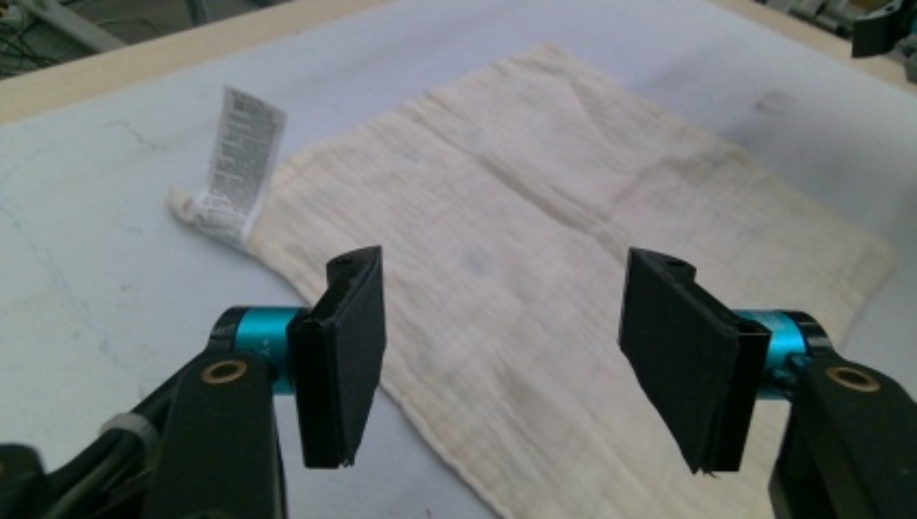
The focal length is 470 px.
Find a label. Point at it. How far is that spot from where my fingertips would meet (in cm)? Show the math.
Where the fingertips would meet: at (498, 290), depth ≈ 11.4 cm
Label: at (241, 163), depth ≈ 23.6 cm
Forward = object depth - fingertip depth = 23.6 - 11.4 = 12.2 cm
Right of the fingertips ≈ -12.0 cm
Down from the fingertips ≈ -5.6 cm
Distance = √(forward² + right² + down²) = √(12.2² + (-12.0)² + (-5.6)²) = 18.0 cm
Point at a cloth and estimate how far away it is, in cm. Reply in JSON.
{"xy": [541, 204], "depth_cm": 27.9}
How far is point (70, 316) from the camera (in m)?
0.198
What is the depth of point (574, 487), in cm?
18.4
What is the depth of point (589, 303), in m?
0.240
